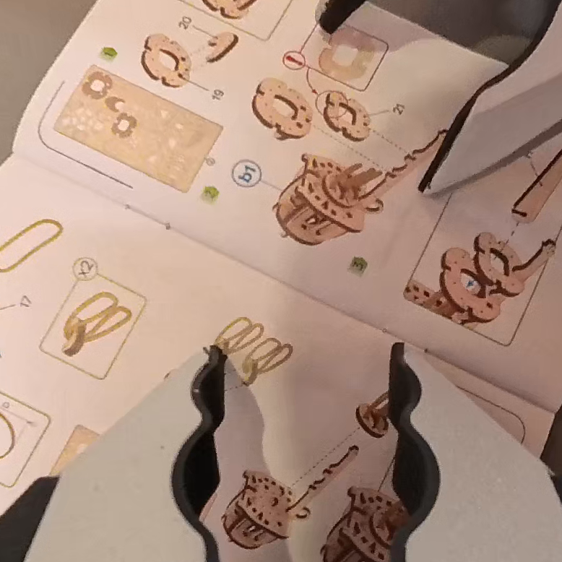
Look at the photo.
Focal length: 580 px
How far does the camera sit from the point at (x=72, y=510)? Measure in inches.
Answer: 3.3 inches
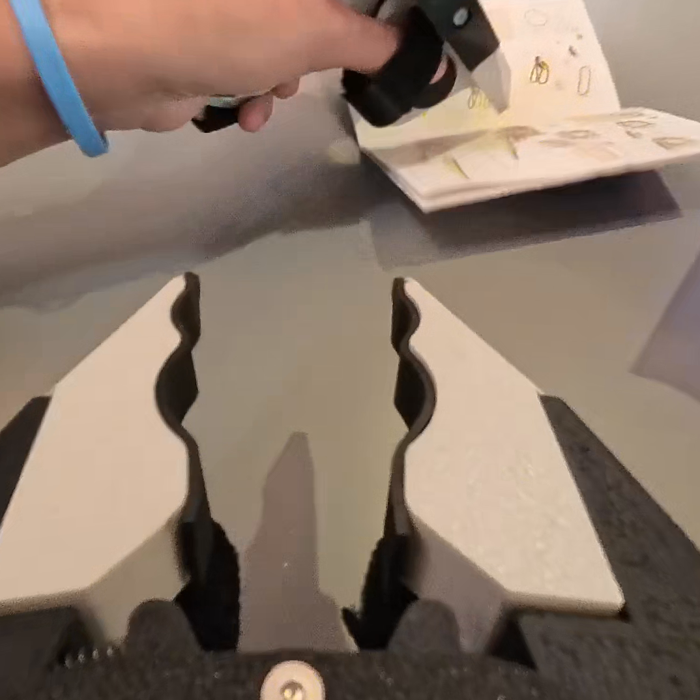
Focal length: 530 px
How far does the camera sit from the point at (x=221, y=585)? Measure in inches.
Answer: 7.2 inches
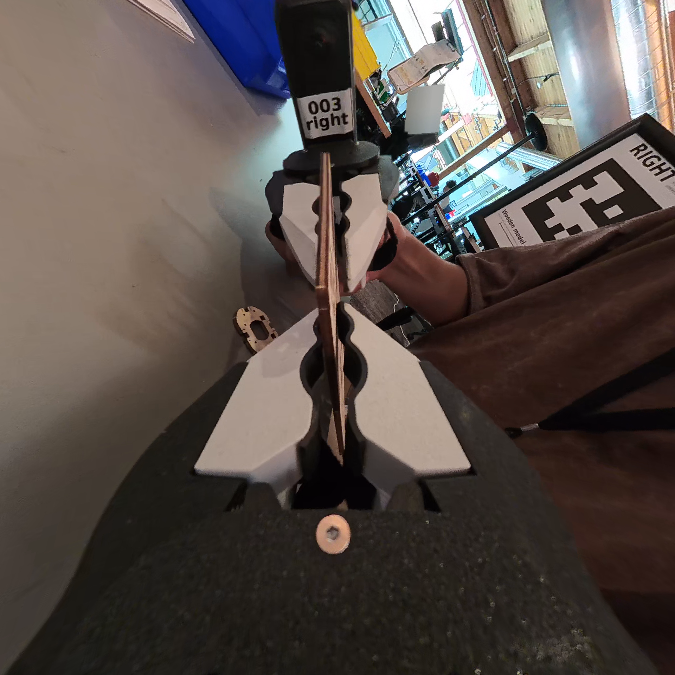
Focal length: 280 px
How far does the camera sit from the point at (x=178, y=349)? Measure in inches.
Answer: 5.5 inches
